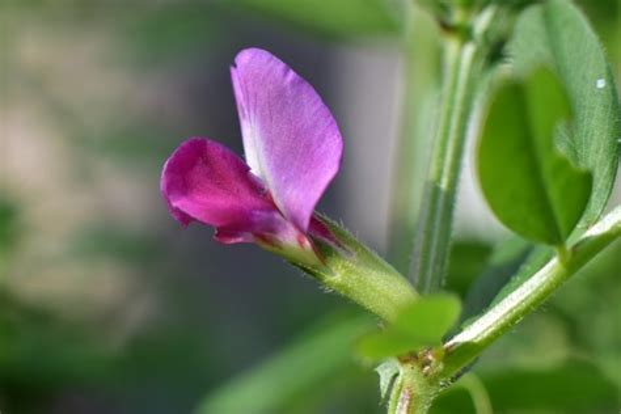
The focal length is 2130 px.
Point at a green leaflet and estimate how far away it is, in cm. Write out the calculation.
Location: (531, 161)
Edges: (518, 81), (544, 243)
Size in the image = sqrt((544 - 518)^2 + (243 - 81)^2) = 164 px
Real size: about 1.1 cm
Depth = focal length * real size / size in the image = 2130 * 1.1 / 164 = 14.3 cm
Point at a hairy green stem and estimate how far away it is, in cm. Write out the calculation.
Location: (448, 152)
Edges: (422, 291), (485, 11)
Size in the image = sqrt((485 - 422)^2 + (291 - 11)^2) = 287 px
Real size: about 2.6 cm
Depth = focal length * real size / size in the image = 2130 * 2.6 / 287 = 19.3 cm
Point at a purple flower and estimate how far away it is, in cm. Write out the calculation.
Location: (270, 167)
Edges: (228, 243), (296, 75)
Size in the image = sqrt((296 - 228)^2 + (243 - 75)^2) = 181 px
Real size: about 1.4 cm
Depth = focal length * real size / size in the image = 2130 * 1.4 / 181 = 16.5 cm
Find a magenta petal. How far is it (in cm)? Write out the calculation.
Location: (286, 132)
Edges: (254, 49), (307, 228)
Size in the image = sqrt((307 - 254)^2 + (228 - 49)^2) = 187 px
Real size: about 1.4 cm
Depth = focal length * real size / size in the image = 2130 * 1.4 / 187 = 15.9 cm
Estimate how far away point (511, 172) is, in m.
0.149
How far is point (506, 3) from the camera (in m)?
0.205
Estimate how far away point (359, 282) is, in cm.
16.5
